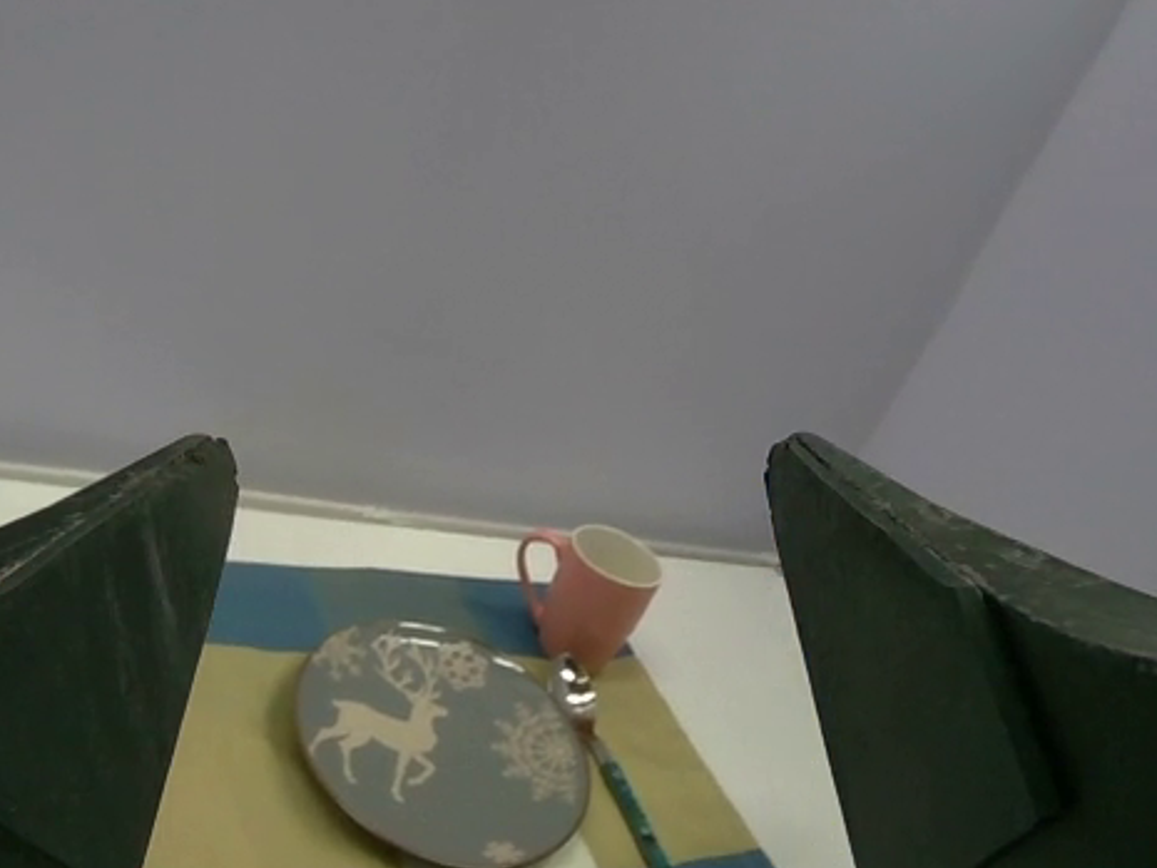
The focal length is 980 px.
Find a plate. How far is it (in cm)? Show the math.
Position in the image: (429, 732)
Edge pixels: (302, 677), (580, 816)
Size in pixels = sqrt((580 - 302)^2 + (816 - 677)^2) = 311 px
Actual size: about 20.6 cm
Depth = focal length * actual size / size in pixels = 980 * 20.6 / 311 = 64.9 cm
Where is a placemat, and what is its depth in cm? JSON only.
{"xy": [252, 849], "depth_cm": 53.4}
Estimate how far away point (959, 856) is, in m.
0.086
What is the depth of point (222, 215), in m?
0.731
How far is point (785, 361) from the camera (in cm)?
102.2
